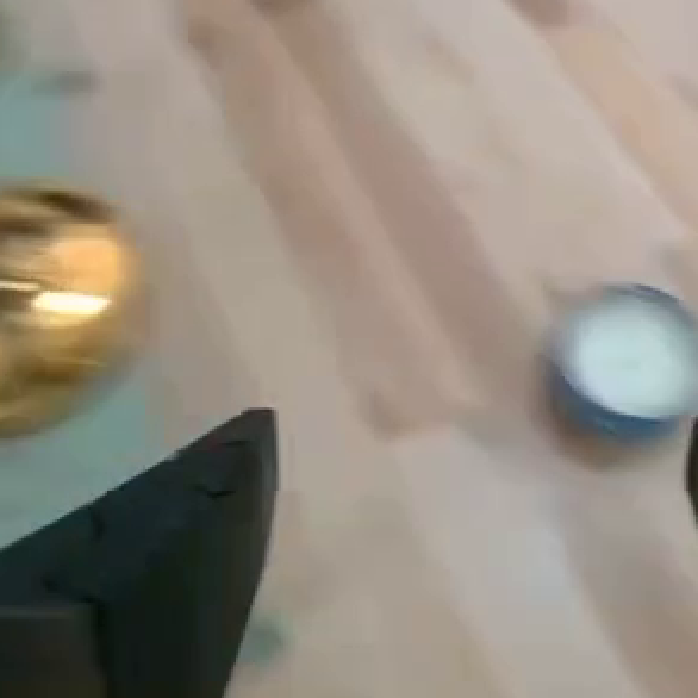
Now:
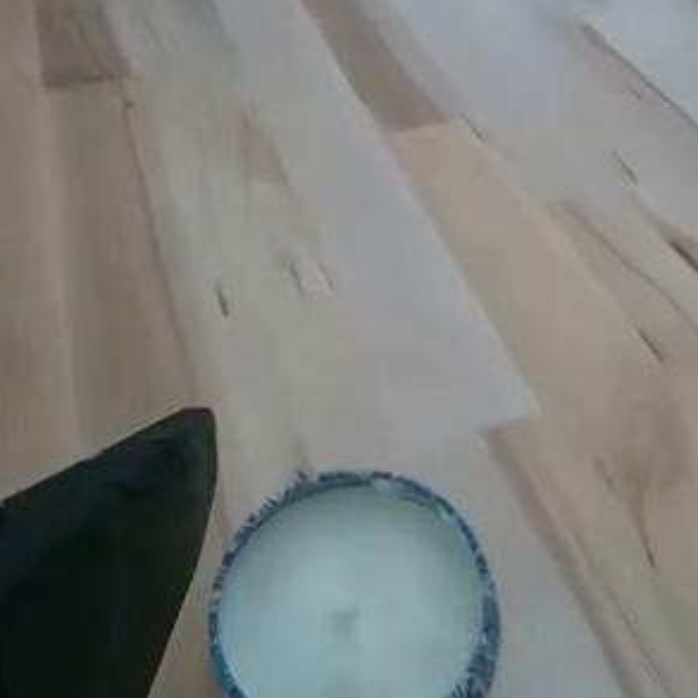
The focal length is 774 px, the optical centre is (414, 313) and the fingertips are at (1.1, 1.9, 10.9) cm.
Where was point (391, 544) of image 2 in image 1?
[650, 322]
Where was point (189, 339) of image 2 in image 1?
[446, 201]
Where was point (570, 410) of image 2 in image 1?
out of view
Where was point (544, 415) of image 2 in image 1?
[693, 237]
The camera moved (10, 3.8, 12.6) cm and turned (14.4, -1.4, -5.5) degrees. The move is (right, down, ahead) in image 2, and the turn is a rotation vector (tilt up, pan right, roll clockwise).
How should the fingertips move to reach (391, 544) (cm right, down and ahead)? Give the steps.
Same point in image 1: (650, 322)
Lens distortion: small
Without the rotation = (650, 322) rotated by (-14.4, 1.4, 5.5) degrees = (669, 547)
Shift in x = 669 - 391 = 278 px
Pixels from centre = 669 - 414 = 255 px
Depth = (focal length * move right - pixels from centre * move ahead) / shift = (774 * 10 - 255 * 12.6) / 278 = (7740 - 3213) / 278 = 4527 / 278 = 16.3 cm
Right of the camera = (x - centre x) * depth / focal length = (391 - 414) * 16.3 / 774 = -0.5 cm
Down from the camera = (y - centre y) * depth / focal length = (544 - 313) * 16.3 / 774 = 4.9 cm
From the fingertips = (right, down, depth) - fingertips = (-0.5, 4.9, 16.3) - (1.1, 1.9, 10.9) = (-1.6, 3.0, 5.4) cm
Between the fingers? no
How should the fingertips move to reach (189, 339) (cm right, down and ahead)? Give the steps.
Same point in image 1: (446, 201)
Lens distortion: small
Without the rotation = (446, 201) rotated by (-14.4, 1.4, 5.5) degrees = (466, 401)
Shift in x = 466 - 189 = 277 px
Pixels from centre = 466 - 414 = 52 px
Depth = (focal length * move right - pixels from centre * move ahead) / shift = (774 * 10 - 52 * 12.6) / 277 = (7740 - 655.2) / 277 = 7084.8 / 277 = 25.6 cm
Right of the camera = (x - centre x) * depth / focal length = (189 - 414) * 25.6 / 774 = -7.4 cm
Down from the camera = (y - centre y) * depth / focal length = (339 - 313) * 25.6 / 774 = 0.9 cm
From the fingertips = (right, down, depth) - fingertips = (-7.4, 0.9, 25.6) - (1.1, 1.9, 10.9) = (-8.5, -1.0, 14.7) cm
Between the fingers? no
